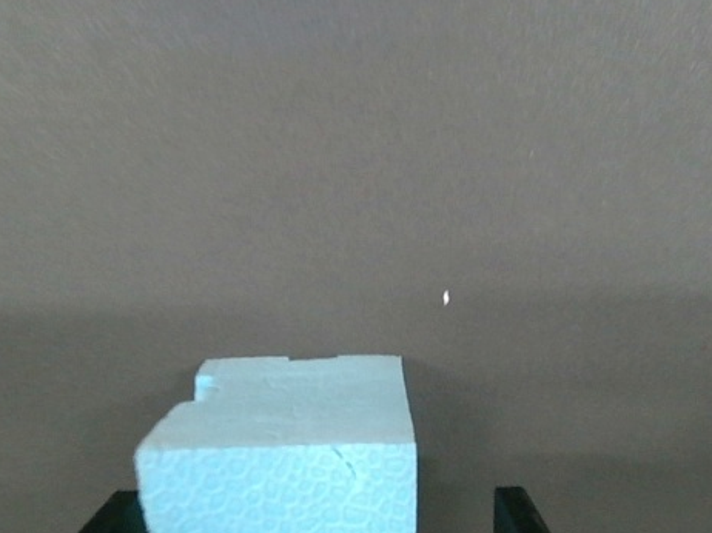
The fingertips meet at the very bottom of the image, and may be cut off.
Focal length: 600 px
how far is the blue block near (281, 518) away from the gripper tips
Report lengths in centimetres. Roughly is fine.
4
